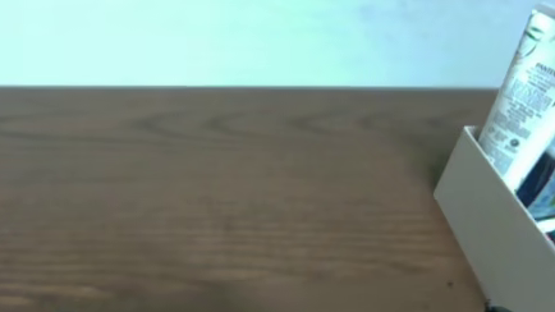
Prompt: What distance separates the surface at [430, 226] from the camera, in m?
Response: 0.426

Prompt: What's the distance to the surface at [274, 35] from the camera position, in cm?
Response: 58.8

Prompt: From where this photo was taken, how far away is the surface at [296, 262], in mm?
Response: 372

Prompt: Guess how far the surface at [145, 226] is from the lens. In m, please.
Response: 0.388

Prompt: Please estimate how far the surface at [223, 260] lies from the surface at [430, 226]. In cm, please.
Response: 21.6

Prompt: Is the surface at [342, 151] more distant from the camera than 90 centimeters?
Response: No.

